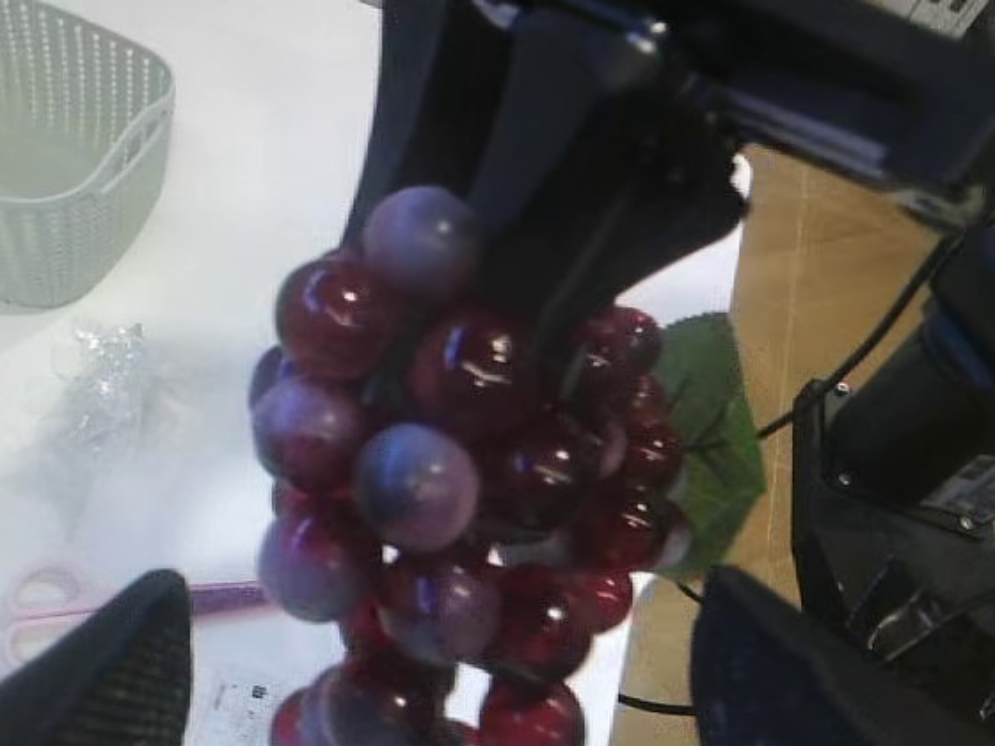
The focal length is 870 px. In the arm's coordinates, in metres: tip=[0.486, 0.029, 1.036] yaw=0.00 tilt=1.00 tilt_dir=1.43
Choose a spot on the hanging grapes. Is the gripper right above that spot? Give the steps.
Hanging grapes: pixel (427, 499)
Where the gripper would land: (438, 637)
Error right in the image ≈ -0.005 m
Error up in the image ≈ 0.012 m
Image right, in the arm's axes = (cos(yaw), sin(yaw)) = (cos(0.00), sin(0.00)) = (1.000, 0.000)
Image up, in the arm's axes = (-sin(yaw), cos(yaw)) = (0.000, 1.000)
Move = error right × image right + error up × image up = -0.005 × (1.000, 0.000) + 0.012 × (0.000, 1.000) = (-0.005, 0.012) m
New position = tip + move = (0.486, 0.029) + (-0.005, 0.012) = (0.481, 0.041) m
Distance to move = √((-0.005)² + 0.012²) = 0.013 m
Lined up (within 0.02 m)? 0.013 < 0.02, so yes
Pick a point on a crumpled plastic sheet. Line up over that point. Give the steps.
Crumpled plastic sheet: pixel (109, 365)
Where the gripper would land: (438, 637)
Error right in the image ≈ -0.117 m
Error up in the image ≈ 0.240 m
Image right, in the arm's axes = (cos(yaw), sin(yaw)) = (cos(0.00), sin(0.00)) = (1.000, 0.000)
Image up, in the arm's axes = (-sin(yaw), cos(yaw)) = (0.000, 1.000)
Move = error right × image right + error up × image up = -0.117 × (1.000, 0.000) + 0.240 × (0.000, 1.000) = (-0.117, 0.240) m
New position = tip + move = (0.486, 0.029) + (-0.117, 0.240) = (0.369, 0.269) m
Distance to move = √((-0.117)² + 0.240²) = 0.267 m
Already lined up (within 0.02 m)? 0.267 ≥ 0.02, so no
